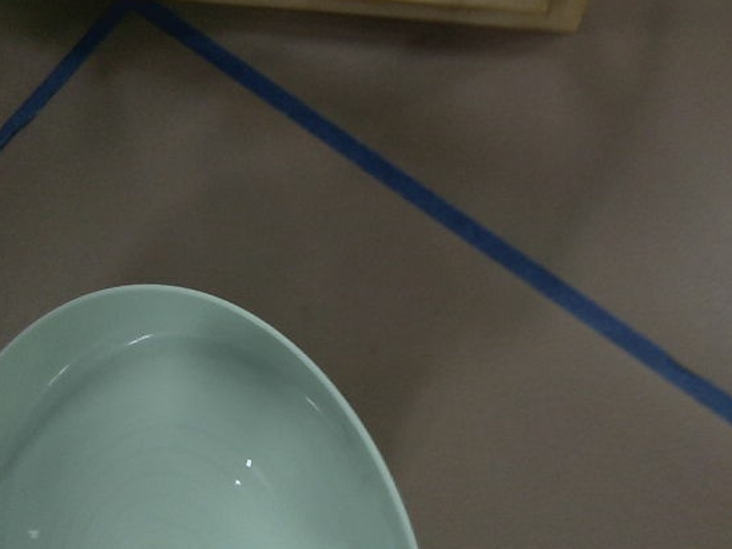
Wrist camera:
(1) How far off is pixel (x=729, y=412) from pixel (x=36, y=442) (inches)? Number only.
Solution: 10
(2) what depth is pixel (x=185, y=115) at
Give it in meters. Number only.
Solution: 0.30
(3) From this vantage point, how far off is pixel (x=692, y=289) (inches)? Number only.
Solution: 10
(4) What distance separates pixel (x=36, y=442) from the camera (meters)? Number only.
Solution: 0.21
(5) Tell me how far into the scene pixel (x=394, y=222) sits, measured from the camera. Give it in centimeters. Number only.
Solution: 28
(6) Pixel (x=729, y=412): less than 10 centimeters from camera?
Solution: no
